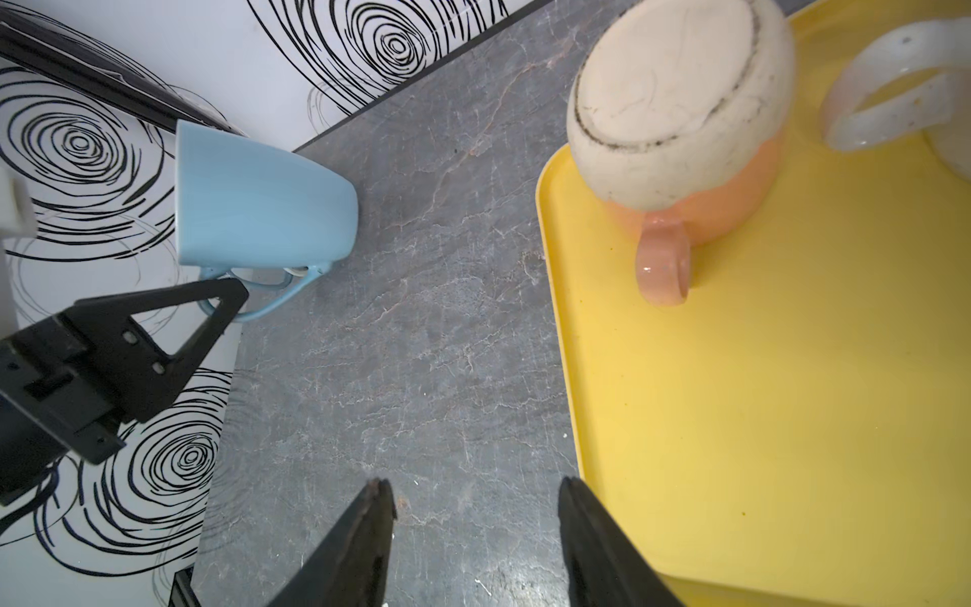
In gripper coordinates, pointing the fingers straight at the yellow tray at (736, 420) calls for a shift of 0.136 m right and 0.042 m down.
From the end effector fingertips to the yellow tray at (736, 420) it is 0.157 m.
